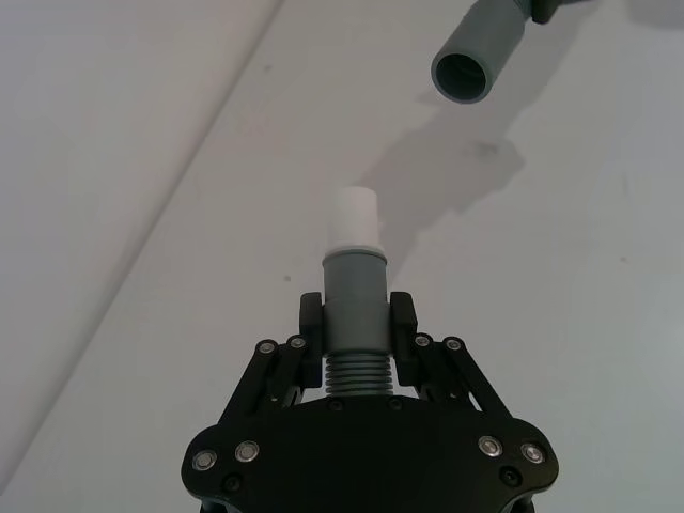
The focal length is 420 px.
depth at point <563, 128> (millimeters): 327
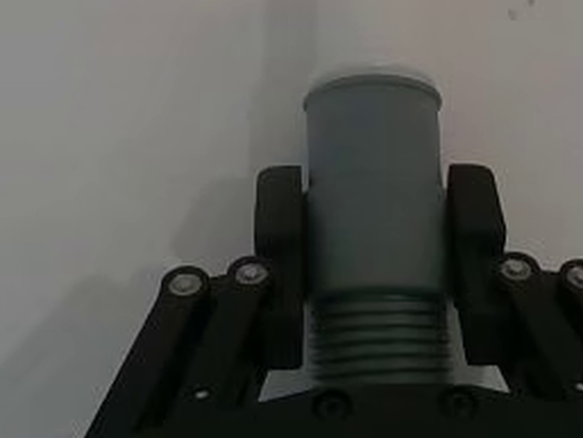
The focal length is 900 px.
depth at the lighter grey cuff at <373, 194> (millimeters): 149
